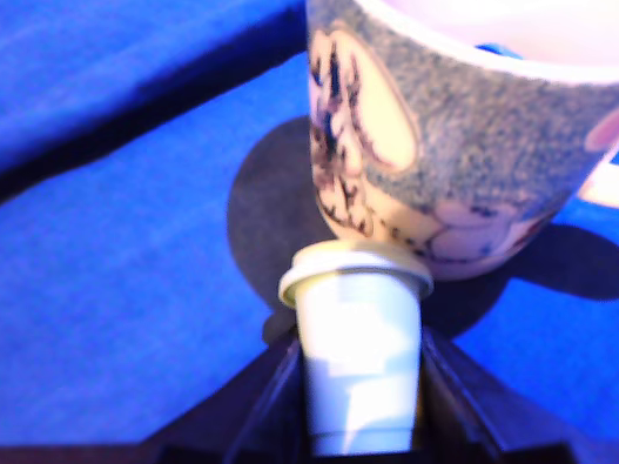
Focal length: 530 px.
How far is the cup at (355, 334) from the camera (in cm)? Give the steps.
Actual size ≈ 4.3 cm
Opposite edges: (355, 241), (355, 454)
Size in the image = 454 - 241 = 213 px
Depth = focal length · actual size / size in the image = 530 · 4.3 / 213 = 10.7 cm
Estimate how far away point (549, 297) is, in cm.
14.9
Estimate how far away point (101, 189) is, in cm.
15.3
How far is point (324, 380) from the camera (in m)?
0.110
